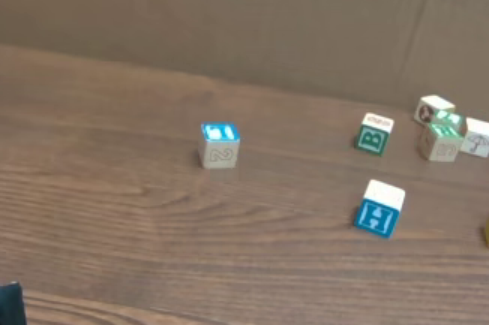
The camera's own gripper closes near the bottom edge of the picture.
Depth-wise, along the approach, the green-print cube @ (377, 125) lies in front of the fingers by 39.1 cm.
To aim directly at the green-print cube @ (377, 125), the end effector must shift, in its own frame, down.
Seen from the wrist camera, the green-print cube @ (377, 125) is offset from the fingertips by 13.4 cm right.
